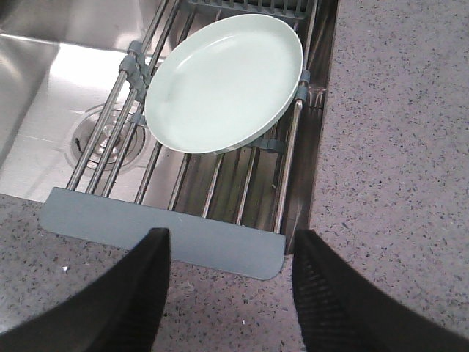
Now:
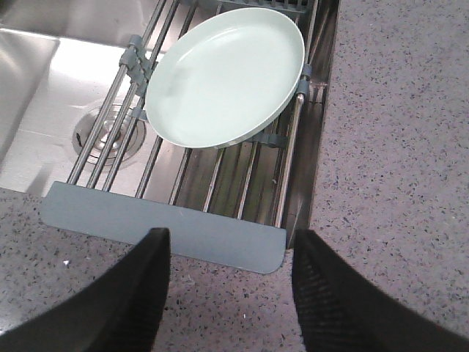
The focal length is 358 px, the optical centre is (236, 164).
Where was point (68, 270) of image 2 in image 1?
[67, 276]
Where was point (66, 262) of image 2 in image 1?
[65, 268]
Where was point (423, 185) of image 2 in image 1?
[422, 190]
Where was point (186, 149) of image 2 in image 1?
[185, 155]
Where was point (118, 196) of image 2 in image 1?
[117, 201]
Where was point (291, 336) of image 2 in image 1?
[290, 343]
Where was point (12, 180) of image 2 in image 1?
[12, 185]
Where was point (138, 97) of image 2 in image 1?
[137, 103]
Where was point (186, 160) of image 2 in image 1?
[185, 166]
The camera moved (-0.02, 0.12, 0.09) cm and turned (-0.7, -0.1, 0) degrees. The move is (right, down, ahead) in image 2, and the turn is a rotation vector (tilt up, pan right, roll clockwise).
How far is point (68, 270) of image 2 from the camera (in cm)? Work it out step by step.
In image 1: (67, 276)
Lens distortion: small
Corrected for the turn = (67, 276) rotated by (0.7, 0.1, 0) degrees = (68, 271)
Disparity in y = 271 − 270 = 1 px, too small to triangulate
Depth ≈ 26.8 cm
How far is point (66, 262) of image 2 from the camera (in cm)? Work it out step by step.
In image 1: (65, 268)
Lens distortion: small
Corrected for the turn = (65, 268) rotated by (0.7, 0.1, 0) degrees = (66, 263)
Disparity in y = 263 − 262 = 1 px, too small to triangulate
Depth ≈ 27.1 cm
